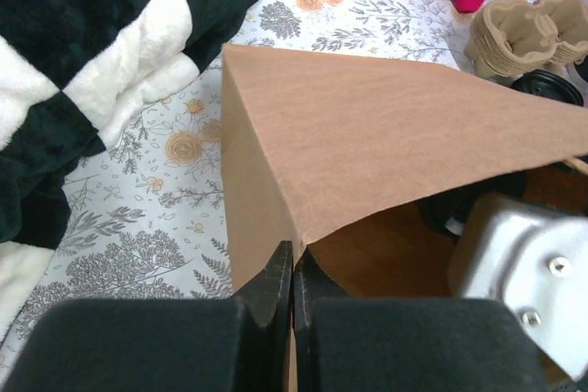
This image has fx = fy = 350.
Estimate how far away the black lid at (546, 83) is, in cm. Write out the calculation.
True size ~ 9.0 cm
Endpoints: (519, 77), (579, 92)
Size in pixels = sqrt((579 - 519)**2 + (92 - 77)**2) = 62 px
Distance from the camera = focal length * true size / size in pixels = 350 * 9.0 / 62 = 50.8 cm
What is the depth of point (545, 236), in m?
0.103
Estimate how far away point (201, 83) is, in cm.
42.7
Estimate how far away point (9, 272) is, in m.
0.311
